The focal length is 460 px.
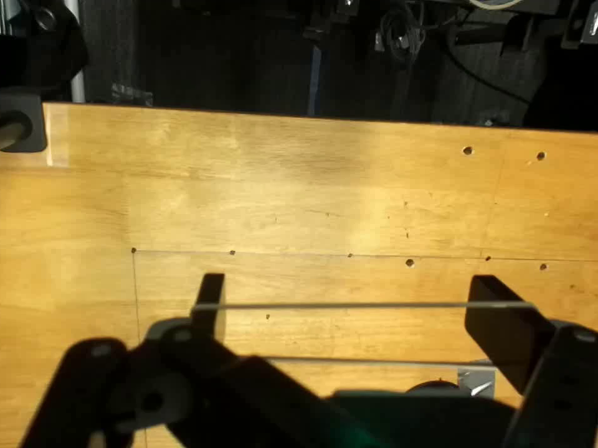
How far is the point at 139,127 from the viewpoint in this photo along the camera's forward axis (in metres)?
0.424

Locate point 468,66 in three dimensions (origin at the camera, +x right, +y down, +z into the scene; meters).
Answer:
(0.481, -0.451, 1.349)

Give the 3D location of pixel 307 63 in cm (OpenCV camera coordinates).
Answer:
(2.1, -44.1, 125.9)

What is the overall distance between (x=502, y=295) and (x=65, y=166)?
408mm

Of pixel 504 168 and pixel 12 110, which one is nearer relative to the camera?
pixel 12 110

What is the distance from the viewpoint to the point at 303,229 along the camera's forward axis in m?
0.484

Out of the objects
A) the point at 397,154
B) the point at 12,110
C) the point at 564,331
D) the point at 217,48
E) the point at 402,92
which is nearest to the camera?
the point at 564,331

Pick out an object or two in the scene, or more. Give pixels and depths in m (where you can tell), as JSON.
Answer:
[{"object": "holder", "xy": [431, 386]}, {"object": "thin pale elastic", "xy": [347, 305], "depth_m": 0.522}]

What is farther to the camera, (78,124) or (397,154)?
(397,154)

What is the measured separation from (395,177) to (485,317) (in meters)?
0.338

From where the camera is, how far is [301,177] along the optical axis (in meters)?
0.464

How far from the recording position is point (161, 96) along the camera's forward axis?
1222 millimetres

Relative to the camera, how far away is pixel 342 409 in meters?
0.088

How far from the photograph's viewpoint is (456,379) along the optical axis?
0.584m

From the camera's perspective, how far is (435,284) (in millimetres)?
531

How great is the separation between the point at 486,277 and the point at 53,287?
0.446 m

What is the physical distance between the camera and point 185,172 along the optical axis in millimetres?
444

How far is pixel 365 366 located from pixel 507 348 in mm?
438
